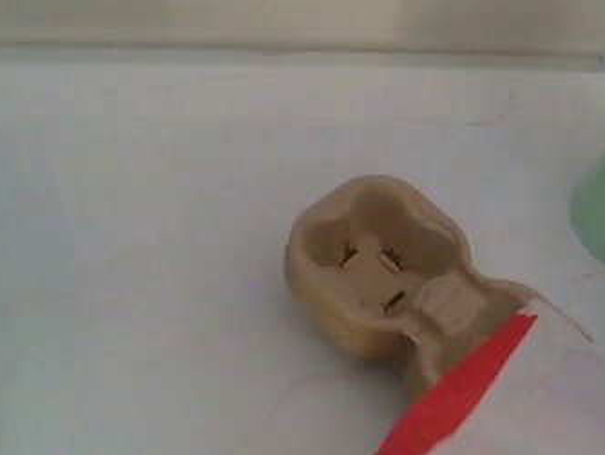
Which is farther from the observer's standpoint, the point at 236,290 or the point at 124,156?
the point at 124,156

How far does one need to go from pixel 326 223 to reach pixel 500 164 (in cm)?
22.1

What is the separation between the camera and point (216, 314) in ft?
1.635

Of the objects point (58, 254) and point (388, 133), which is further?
point (388, 133)

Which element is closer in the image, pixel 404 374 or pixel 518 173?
pixel 404 374

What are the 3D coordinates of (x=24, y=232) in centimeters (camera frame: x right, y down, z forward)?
(-19.0, 0.5, 51.8)

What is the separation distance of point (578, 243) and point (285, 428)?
0.951 ft

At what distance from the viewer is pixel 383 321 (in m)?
0.422

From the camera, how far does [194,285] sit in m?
0.509

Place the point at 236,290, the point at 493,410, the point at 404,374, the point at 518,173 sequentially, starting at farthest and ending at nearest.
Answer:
the point at 518,173
the point at 236,290
the point at 404,374
the point at 493,410

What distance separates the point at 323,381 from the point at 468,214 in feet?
0.629

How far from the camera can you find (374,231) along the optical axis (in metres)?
0.497

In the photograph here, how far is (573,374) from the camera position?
8.54 inches

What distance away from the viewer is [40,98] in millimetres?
587

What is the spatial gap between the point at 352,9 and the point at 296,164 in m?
0.169

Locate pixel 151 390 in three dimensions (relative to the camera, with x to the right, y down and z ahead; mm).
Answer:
(-96, 104, 462)

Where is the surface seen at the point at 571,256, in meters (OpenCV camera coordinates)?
(0.220, 0.023, 0.561)

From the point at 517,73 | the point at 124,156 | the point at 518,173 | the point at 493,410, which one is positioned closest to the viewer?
the point at 493,410

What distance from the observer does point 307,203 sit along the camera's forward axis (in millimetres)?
560

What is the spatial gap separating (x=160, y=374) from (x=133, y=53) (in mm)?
298

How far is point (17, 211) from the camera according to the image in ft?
1.729

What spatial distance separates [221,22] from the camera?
25.57 inches

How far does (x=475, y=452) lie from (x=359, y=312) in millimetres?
230
